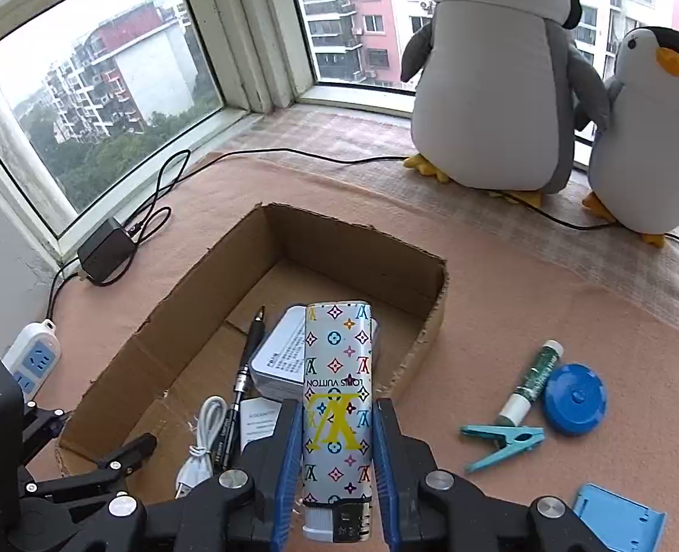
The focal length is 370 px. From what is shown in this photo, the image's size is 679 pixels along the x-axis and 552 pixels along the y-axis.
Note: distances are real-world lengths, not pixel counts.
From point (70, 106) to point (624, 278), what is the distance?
2.247ft

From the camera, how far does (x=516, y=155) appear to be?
30.6 centimetres

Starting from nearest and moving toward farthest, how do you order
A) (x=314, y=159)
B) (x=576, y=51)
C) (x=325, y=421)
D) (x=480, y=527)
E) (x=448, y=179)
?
(x=480, y=527) → (x=325, y=421) → (x=576, y=51) → (x=448, y=179) → (x=314, y=159)

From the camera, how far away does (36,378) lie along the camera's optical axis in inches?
11.26

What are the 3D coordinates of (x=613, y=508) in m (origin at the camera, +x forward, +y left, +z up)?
(0.150, -0.178, -0.141)

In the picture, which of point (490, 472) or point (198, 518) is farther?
point (490, 472)

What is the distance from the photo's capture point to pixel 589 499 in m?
0.160

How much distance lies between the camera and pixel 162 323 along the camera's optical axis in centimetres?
24.8

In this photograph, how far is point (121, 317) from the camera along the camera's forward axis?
33.4 centimetres

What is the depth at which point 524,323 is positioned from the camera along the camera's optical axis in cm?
25.6

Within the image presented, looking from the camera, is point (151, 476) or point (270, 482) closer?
point (270, 482)

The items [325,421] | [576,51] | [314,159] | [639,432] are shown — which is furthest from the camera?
[314,159]

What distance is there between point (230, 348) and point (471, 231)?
0.774 ft

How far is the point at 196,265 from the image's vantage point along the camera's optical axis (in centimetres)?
26.3

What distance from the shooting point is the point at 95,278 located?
14.64 inches

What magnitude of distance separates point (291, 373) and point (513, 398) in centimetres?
14.3

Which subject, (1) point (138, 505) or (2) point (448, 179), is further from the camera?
(2) point (448, 179)

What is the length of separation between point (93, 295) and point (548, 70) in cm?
52.3

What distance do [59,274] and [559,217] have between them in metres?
0.607

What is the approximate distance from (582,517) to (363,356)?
0.625ft

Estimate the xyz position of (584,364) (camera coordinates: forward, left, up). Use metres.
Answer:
(0.224, -0.183, -0.061)

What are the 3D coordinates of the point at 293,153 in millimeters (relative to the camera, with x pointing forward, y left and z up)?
(471, 61, 164)

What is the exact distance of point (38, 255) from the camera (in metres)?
0.356
